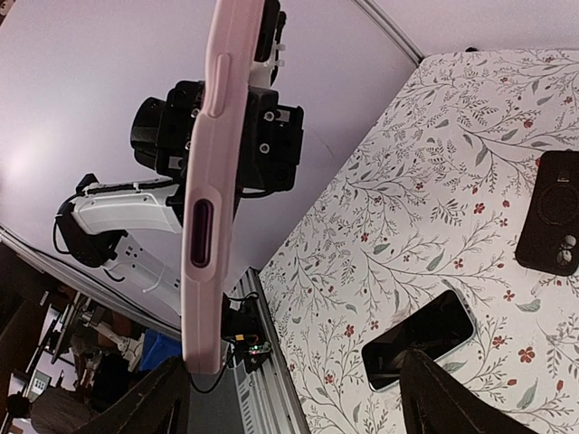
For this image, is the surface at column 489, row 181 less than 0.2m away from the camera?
no
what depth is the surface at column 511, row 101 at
About 37.2cm.
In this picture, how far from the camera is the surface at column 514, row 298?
It's about 25.5cm away.
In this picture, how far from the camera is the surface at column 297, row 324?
Roughly 53.0cm.
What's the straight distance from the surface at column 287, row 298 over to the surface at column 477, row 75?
Roughly 57.3cm.
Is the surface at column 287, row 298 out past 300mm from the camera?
yes
